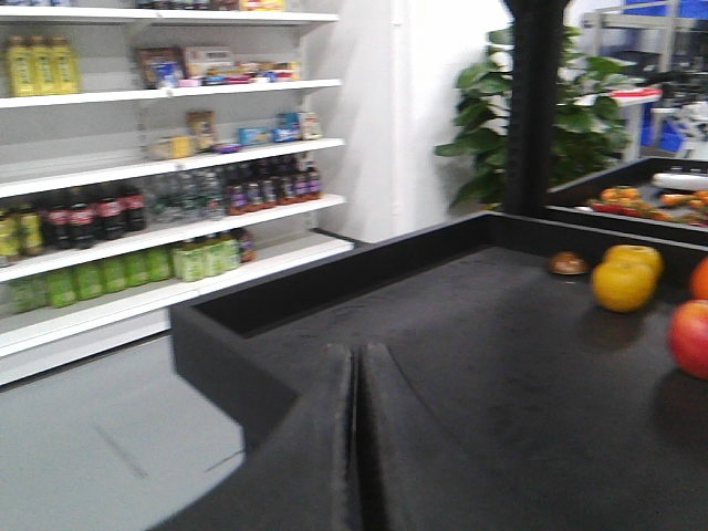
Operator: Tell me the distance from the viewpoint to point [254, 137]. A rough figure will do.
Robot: 2.76m
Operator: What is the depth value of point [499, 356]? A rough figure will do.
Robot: 0.73m
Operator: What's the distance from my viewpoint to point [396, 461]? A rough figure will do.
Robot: 0.07m
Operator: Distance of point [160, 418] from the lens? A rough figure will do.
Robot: 1.80m
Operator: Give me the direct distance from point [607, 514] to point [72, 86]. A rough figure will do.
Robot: 2.21m
